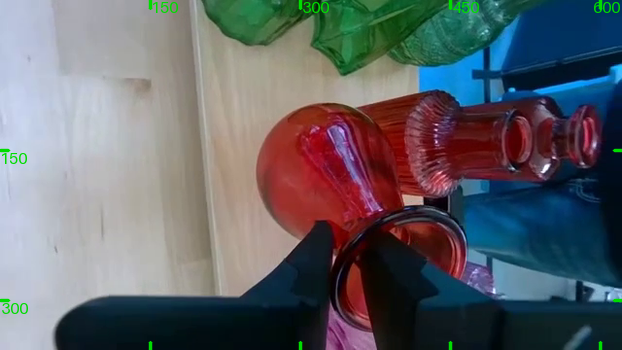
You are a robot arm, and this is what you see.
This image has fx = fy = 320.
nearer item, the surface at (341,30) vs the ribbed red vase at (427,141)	the ribbed red vase at (427,141)
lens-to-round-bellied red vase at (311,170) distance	4.6 inches
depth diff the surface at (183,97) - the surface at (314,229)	5.0 inches
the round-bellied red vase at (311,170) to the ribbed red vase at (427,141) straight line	3.0 inches
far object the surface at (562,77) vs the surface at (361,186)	the surface at (562,77)
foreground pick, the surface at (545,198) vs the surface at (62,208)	the surface at (62,208)
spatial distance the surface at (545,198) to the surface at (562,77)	56.5 inches
